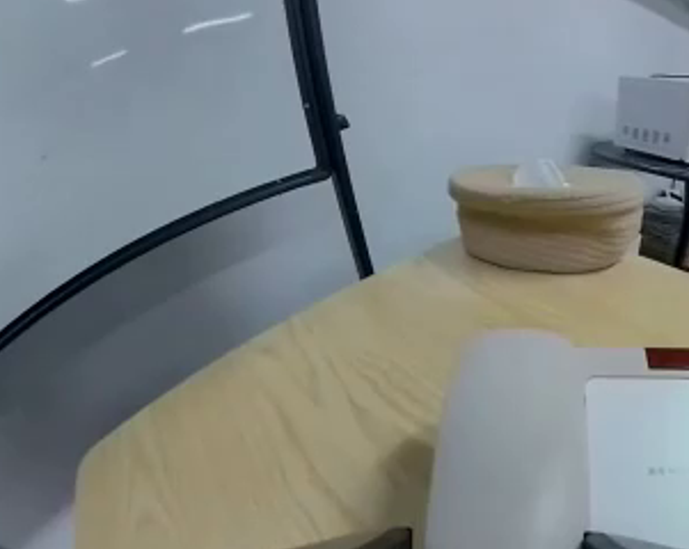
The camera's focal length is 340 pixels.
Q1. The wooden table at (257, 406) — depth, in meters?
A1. 0.280m

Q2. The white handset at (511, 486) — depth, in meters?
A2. 0.073m

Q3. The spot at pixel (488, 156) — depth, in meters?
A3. 1.010m

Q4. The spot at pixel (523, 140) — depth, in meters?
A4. 1.034m

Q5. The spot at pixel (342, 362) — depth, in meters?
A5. 0.291m

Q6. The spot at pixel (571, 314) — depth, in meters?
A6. 0.251m

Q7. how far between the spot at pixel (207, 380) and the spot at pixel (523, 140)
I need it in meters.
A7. 1.109m

